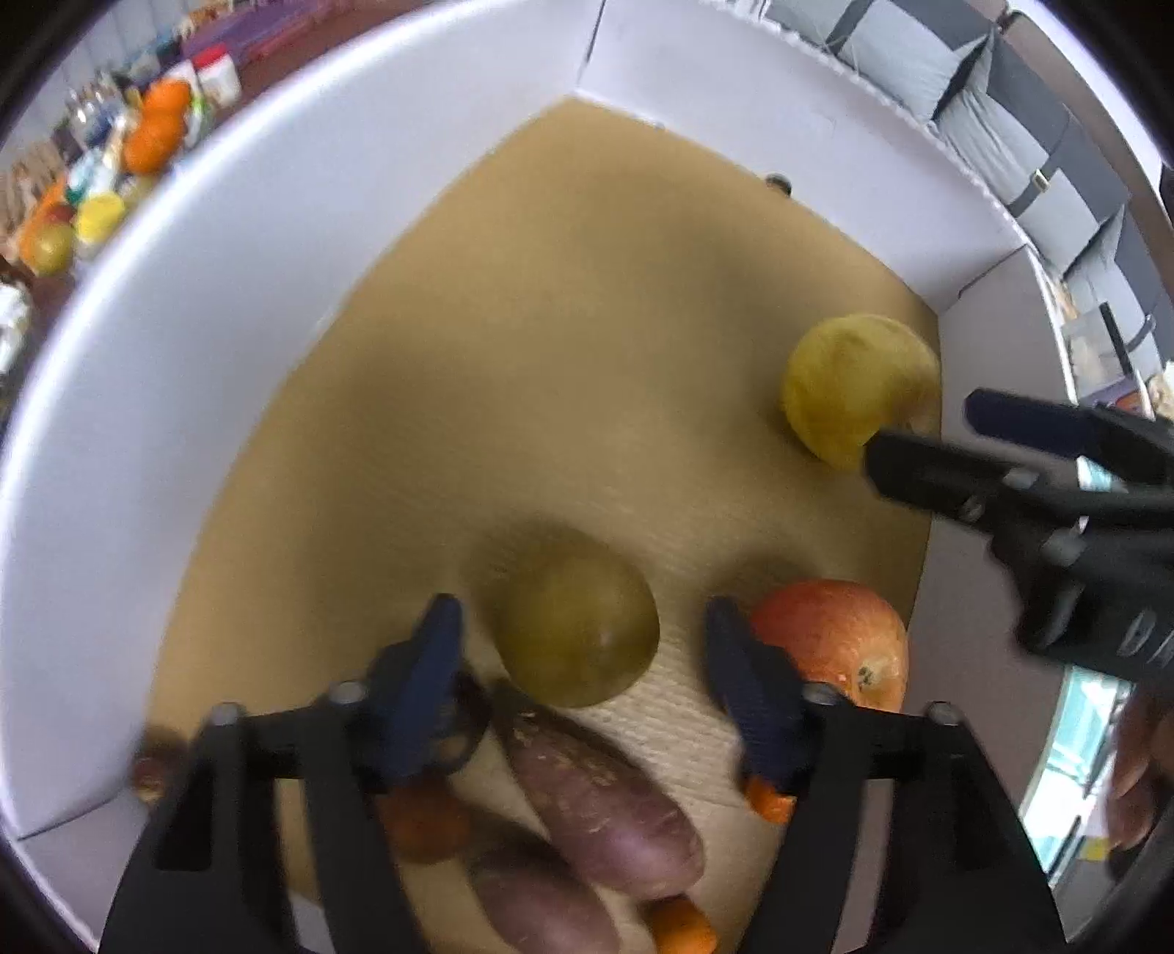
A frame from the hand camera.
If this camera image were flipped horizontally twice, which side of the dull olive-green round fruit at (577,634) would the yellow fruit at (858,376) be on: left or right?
right
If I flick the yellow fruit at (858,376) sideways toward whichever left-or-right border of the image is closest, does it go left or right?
right
